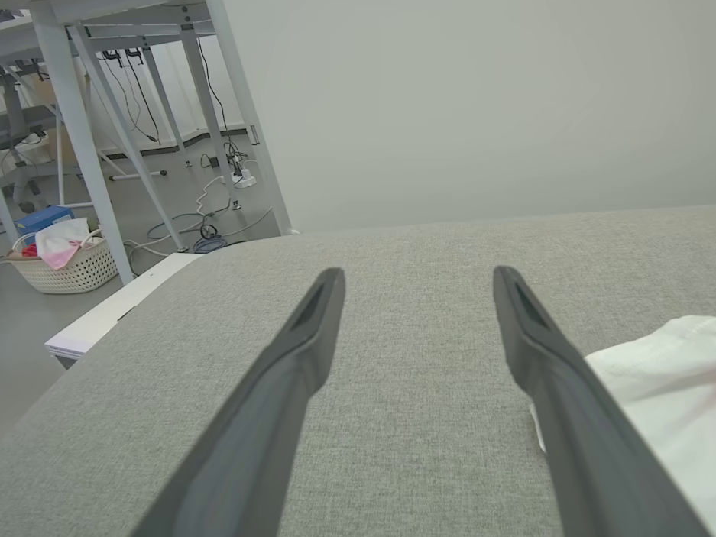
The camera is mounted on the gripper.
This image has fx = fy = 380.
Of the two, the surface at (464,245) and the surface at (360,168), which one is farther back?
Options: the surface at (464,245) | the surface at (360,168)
the surface at (360,168)
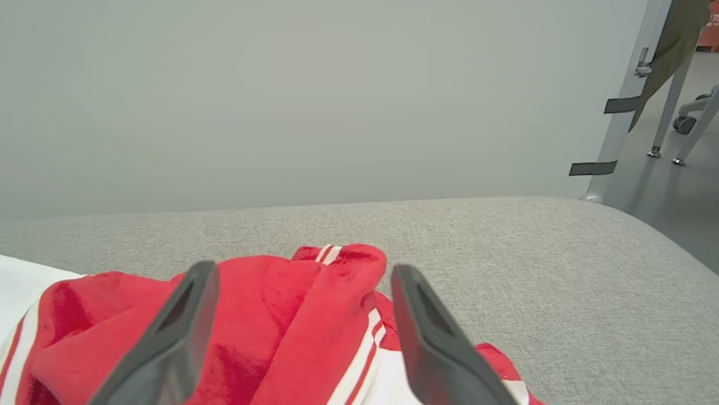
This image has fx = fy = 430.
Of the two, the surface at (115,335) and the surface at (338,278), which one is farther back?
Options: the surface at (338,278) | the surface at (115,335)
the surface at (338,278)
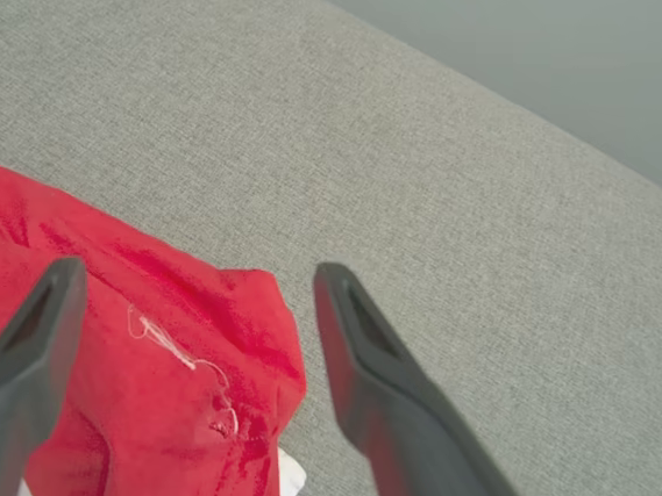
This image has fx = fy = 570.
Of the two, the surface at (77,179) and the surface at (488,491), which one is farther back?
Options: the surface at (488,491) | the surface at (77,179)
the surface at (77,179)
